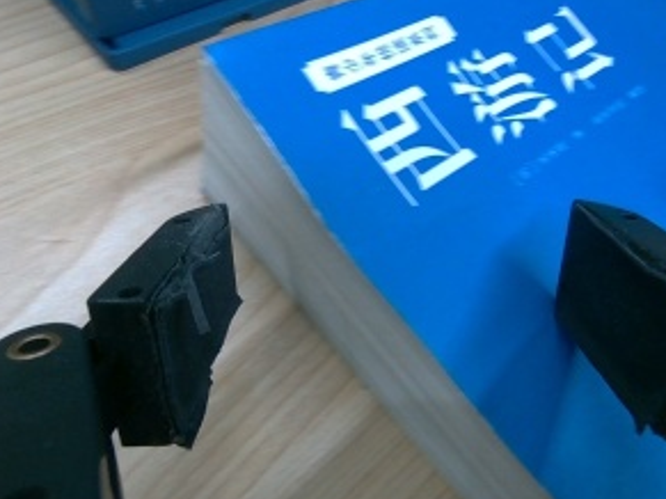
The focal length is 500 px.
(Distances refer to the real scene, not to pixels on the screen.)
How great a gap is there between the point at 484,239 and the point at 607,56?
7.9 cm

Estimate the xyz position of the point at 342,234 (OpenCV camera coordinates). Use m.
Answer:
(0.002, -0.003, 0.098)

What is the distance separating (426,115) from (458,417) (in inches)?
2.64

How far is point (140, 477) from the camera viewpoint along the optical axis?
106mm

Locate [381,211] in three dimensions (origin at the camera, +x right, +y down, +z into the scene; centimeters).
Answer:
(1.0, -0.8, 10.2)

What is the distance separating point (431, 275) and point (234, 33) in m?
0.117

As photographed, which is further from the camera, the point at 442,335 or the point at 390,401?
the point at 390,401

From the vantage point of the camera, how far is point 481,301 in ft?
0.326

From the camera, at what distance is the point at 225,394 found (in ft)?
0.381

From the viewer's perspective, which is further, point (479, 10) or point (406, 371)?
point (479, 10)

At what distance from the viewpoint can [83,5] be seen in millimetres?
140

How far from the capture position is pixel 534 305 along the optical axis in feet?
0.295

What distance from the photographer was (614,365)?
0.079 m

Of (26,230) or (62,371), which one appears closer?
(62,371)

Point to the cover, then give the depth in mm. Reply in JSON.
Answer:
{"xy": [566, 122], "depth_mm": 124}

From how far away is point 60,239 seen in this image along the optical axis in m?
0.127

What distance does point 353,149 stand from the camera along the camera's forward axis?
0.106 m

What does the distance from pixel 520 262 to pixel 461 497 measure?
0.058 metres
